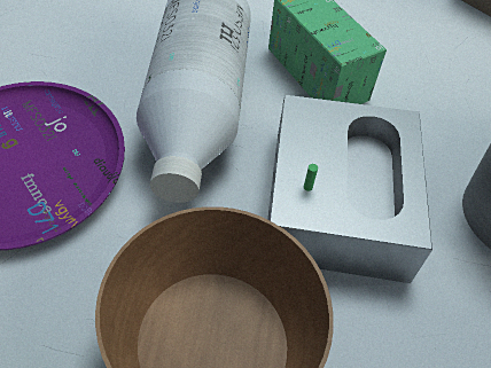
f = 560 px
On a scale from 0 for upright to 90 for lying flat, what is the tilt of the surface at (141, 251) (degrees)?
10
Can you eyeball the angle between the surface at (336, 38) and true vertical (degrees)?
90
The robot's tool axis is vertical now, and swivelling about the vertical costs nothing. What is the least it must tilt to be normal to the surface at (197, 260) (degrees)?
66
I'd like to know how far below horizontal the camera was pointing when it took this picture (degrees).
54
